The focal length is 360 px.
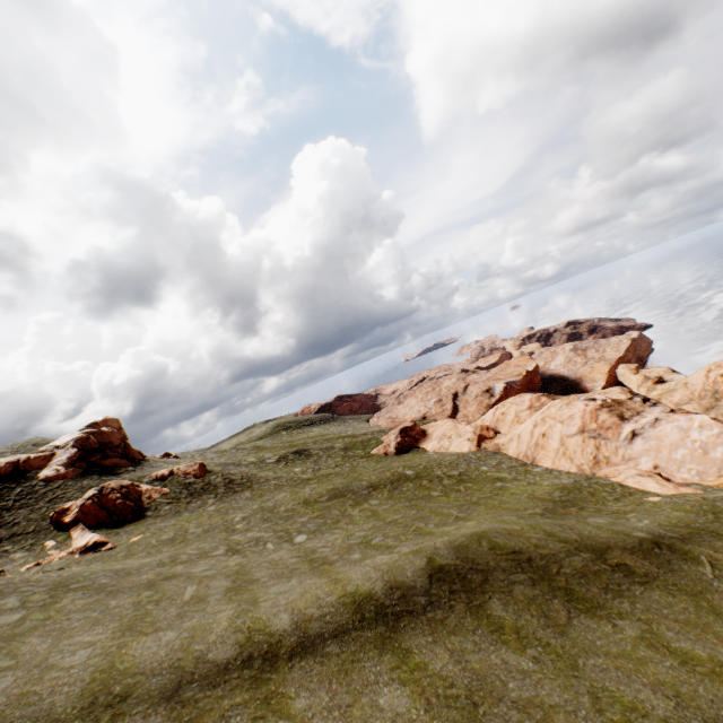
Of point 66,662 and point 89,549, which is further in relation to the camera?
point 89,549

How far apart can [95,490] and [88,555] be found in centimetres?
793

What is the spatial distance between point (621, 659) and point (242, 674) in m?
9.47

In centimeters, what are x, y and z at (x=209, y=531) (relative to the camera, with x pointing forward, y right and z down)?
(2648, -1113, 1246)

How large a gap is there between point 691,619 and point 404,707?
9.42m

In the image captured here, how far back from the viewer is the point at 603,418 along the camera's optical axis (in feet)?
102

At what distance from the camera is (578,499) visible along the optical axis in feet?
76.4

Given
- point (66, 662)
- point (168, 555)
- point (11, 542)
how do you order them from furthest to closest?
1. point (11, 542)
2. point (168, 555)
3. point (66, 662)

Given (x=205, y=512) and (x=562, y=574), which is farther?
(x=205, y=512)

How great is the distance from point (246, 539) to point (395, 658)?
56.2 feet

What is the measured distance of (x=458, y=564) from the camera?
13.3m

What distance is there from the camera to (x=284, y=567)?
16000 mm

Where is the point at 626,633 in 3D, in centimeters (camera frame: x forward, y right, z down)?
(1025, 751, 770)

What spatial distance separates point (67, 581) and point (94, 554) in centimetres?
1152

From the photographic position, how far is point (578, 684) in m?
8.41

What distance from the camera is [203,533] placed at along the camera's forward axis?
1029 inches

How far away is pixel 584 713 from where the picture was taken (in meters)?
7.62

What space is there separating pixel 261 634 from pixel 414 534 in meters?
11.4

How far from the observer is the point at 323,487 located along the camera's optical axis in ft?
112

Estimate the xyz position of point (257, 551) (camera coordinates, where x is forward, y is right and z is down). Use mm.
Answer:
(20812, -6016, 10959)

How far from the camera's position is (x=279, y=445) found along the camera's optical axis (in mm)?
63781

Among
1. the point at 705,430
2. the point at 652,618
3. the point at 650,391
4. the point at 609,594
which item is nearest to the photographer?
the point at 652,618

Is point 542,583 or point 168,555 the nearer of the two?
point 542,583
